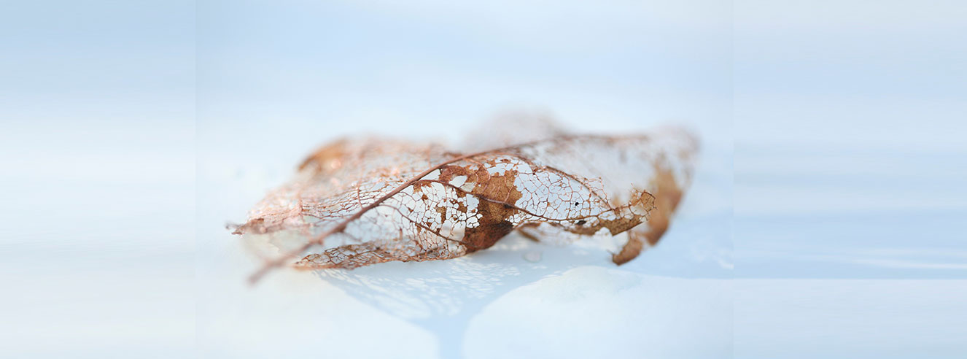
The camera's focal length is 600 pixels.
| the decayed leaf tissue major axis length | 6cm |
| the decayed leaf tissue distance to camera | 7cm |
